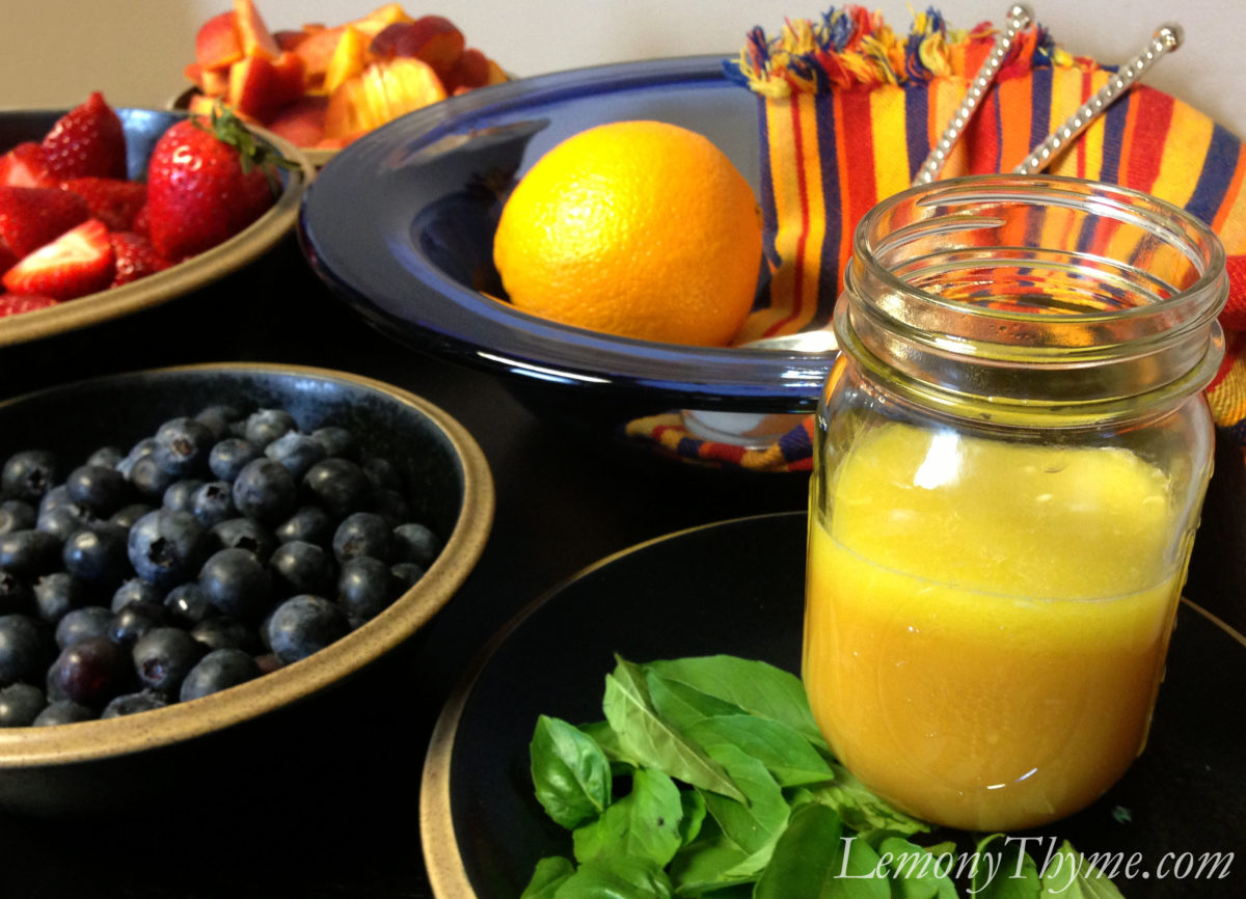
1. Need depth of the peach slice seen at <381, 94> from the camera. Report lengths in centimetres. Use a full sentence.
The peach slice seen at <381, 94> has a depth from the camera of 66.4 cm.
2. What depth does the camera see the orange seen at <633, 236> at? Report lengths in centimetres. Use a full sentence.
From the lens, the orange seen at <633, 236> is about 45.3 cm away.
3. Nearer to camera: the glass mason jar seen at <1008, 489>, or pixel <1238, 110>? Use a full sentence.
Looking at the glass mason jar seen at <1008, 489> and pixel <1238, 110>, the camera sits closer to the glass mason jar seen at <1008, 489>.
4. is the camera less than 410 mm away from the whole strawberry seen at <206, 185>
No
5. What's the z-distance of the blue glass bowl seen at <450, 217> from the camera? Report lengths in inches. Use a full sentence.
The camera is separated from the blue glass bowl seen at <450, 217> by 20.3 in.
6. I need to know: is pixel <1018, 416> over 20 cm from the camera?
Yes
